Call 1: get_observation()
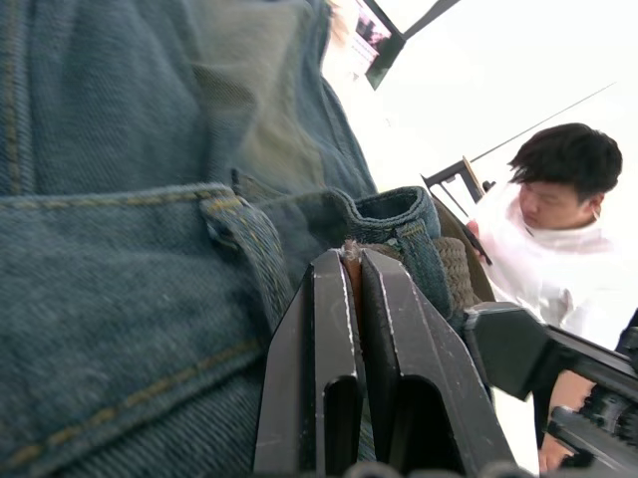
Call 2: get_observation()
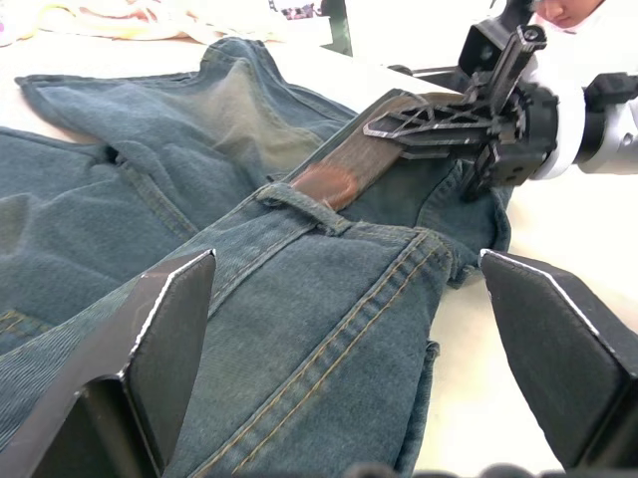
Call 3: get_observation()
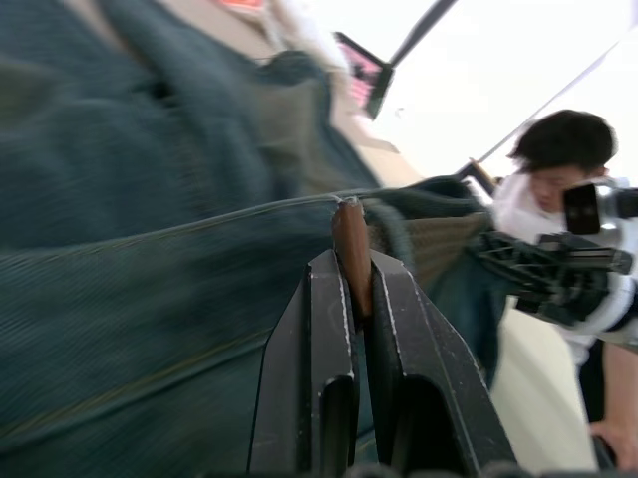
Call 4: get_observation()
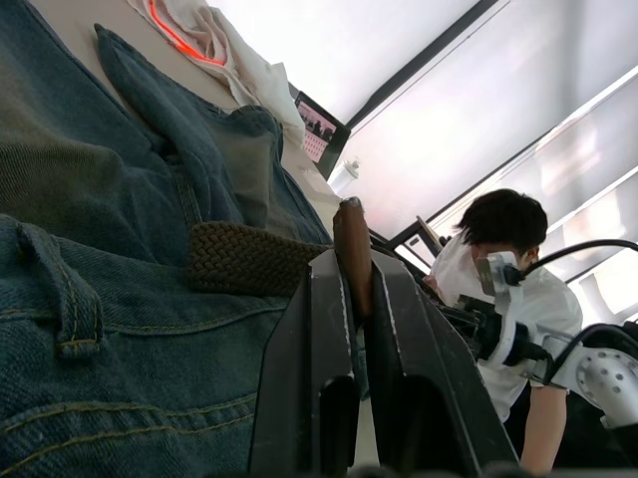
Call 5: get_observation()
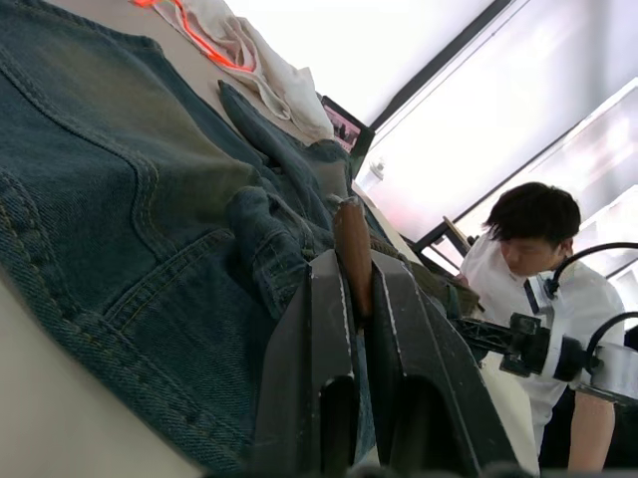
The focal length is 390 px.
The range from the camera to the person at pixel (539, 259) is 0.941 m.
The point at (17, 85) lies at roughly 0.192 m from the camera.
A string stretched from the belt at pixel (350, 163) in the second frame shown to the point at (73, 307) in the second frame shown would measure 0.162 m.
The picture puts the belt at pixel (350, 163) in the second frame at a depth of 0.239 m.
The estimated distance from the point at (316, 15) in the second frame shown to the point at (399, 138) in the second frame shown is 0.965 m.
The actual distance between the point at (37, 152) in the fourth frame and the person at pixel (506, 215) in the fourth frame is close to 0.937 m.
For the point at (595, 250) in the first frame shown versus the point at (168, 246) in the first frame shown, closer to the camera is the point at (168, 246) in the first frame shown.
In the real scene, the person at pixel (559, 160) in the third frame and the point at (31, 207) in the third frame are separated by 1.001 m, point to point.
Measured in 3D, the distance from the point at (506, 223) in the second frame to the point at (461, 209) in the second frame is 0.030 m.
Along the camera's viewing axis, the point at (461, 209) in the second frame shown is 0.266 m out.
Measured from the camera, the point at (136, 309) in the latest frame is 0.154 m away.
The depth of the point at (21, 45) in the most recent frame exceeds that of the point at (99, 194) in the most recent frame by 0.064 m.
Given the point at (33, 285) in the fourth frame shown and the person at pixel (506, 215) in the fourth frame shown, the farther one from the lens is the person at pixel (506, 215) in the fourth frame shown.
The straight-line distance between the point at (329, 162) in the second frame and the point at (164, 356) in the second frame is 0.186 m.
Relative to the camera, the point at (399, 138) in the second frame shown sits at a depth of 0.240 m.
